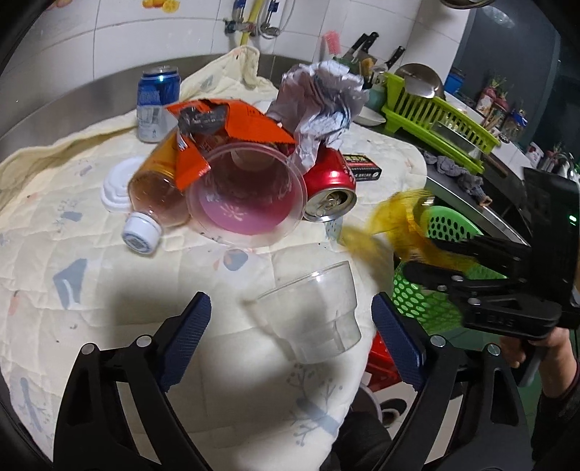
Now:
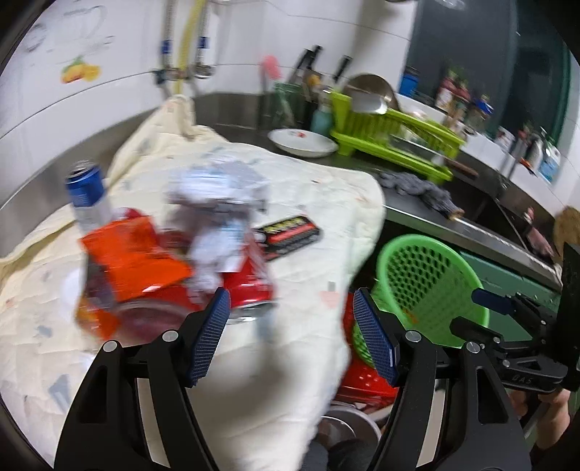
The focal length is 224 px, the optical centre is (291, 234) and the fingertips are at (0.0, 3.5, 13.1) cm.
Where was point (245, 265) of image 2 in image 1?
[334, 159]
